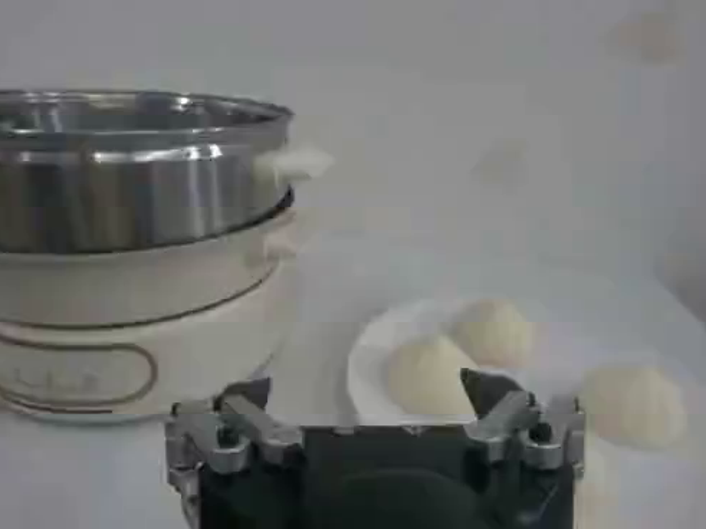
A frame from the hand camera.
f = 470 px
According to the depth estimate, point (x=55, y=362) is 319 mm from the camera.
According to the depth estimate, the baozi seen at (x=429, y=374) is 414 mm from the camera.
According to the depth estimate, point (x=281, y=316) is 427 mm from the camera.
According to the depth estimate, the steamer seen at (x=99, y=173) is 273 mm from the camera.
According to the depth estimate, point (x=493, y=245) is 754 mm from the camera.
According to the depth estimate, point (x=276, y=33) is 697 mm from the camera.
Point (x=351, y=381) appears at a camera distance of 393 mm.
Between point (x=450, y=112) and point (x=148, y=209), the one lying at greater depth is point (x=450, y=112).
